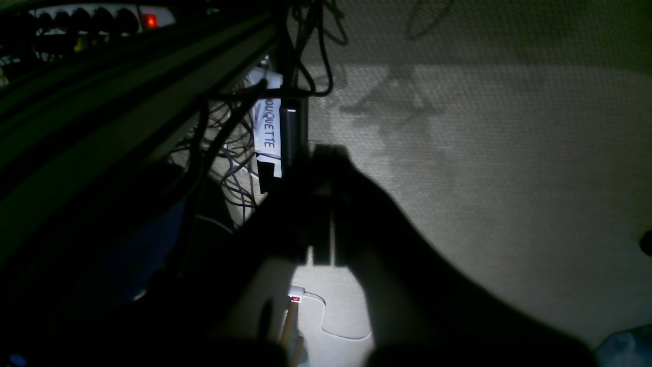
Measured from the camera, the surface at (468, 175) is 485 mm away.
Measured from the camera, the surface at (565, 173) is 471 mm away.
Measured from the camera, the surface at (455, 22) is 361 mm away.
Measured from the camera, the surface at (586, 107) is 409 mm away.
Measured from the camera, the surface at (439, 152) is 464 mm away.
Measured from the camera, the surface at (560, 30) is 357 mm away.
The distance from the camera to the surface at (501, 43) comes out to 370 mm.
